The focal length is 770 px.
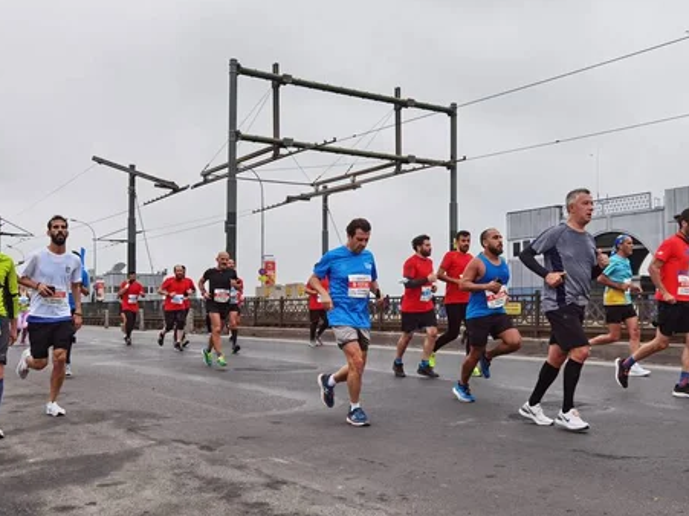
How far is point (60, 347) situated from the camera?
6840 millimetres

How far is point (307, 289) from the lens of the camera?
22.5ft

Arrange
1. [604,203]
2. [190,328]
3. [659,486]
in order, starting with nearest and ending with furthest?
[659,486] → [190,328] → [604,203]

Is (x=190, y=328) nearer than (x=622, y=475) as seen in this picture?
No

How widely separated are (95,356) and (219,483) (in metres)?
10.9

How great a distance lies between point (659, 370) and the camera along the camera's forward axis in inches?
418

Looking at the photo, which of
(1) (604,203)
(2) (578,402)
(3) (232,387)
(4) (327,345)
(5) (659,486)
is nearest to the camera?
(5) (659,486)

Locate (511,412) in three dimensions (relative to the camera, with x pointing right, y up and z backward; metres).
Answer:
(1.50, -1.39, -6.89)

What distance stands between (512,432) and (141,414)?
3308 mm

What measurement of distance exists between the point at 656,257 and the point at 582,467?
410cm

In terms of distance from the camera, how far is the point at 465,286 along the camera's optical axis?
24.8 ft

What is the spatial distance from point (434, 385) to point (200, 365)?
440 centimetres

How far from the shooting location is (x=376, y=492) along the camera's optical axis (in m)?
4.12

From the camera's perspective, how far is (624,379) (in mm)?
8497

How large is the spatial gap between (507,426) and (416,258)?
430 centimetres

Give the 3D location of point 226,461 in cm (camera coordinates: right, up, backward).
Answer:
(-75, -130, -491)

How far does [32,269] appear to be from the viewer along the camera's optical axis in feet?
23.0

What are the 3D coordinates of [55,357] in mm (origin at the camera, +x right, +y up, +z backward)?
(-2534, -881, -6851)

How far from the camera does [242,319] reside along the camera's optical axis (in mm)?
25586

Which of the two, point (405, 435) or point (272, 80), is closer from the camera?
point (405, 435)

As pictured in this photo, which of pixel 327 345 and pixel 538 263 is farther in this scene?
pixel 327 345

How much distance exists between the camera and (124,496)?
13.5ft

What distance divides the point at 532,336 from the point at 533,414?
9.68 m
